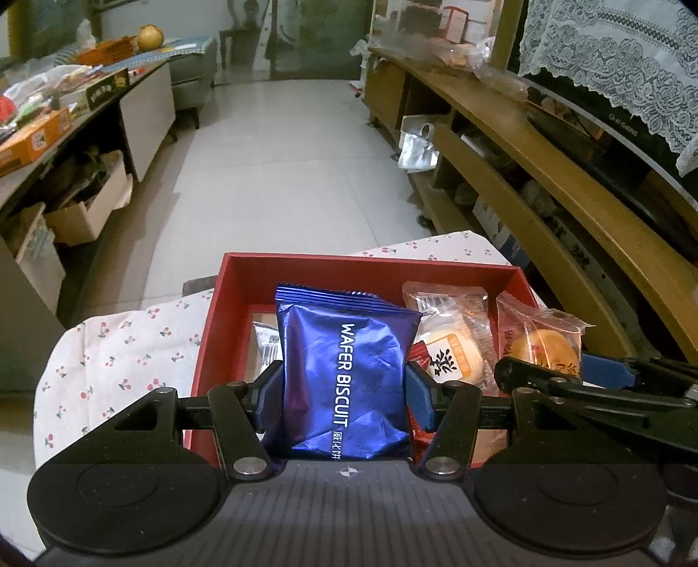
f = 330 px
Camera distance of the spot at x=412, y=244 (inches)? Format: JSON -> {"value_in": 16.1}
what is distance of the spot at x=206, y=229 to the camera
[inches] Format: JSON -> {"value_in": 32.4}
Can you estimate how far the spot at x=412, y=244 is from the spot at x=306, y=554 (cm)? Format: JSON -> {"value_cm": 39.5}
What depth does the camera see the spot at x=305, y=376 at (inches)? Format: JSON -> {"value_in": 5.7}
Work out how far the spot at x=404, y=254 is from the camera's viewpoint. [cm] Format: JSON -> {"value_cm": 39.3}
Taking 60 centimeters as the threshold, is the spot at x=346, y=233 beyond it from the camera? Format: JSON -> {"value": true}
